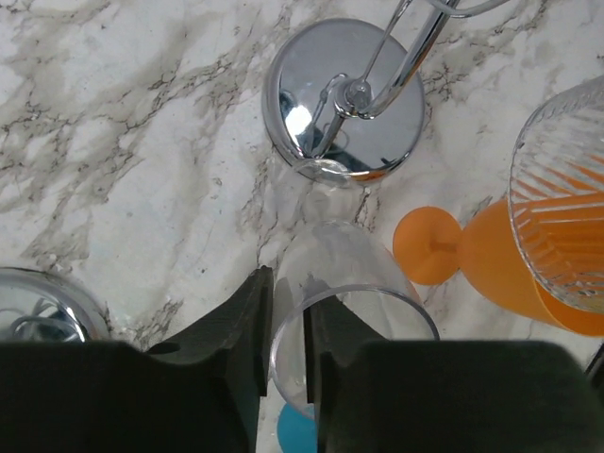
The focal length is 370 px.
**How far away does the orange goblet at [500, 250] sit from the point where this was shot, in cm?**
20.4 cm.

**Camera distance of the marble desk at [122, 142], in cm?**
29.7 cm.

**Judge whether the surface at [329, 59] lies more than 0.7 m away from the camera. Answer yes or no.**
No.

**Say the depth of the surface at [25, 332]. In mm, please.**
264 mm.

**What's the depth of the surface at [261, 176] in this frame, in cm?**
32.0 cm.

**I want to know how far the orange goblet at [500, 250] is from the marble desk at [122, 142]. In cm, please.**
28.5 cm.

